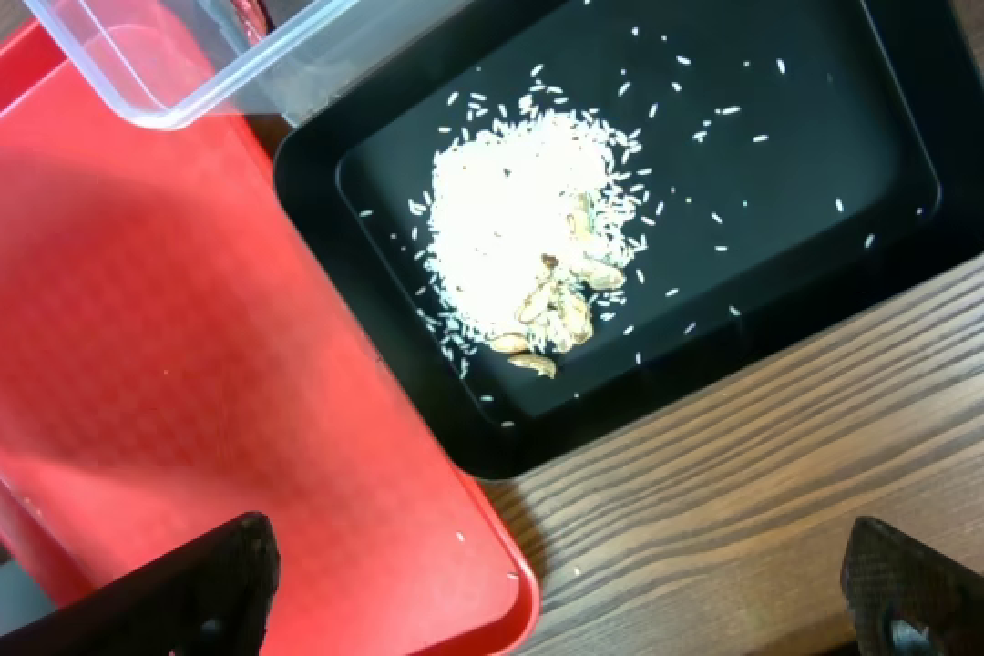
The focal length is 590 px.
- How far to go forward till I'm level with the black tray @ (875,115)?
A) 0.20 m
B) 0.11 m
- A)
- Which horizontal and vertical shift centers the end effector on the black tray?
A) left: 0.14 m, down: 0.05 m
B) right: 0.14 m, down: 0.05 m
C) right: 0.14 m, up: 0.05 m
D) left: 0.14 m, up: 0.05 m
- C)
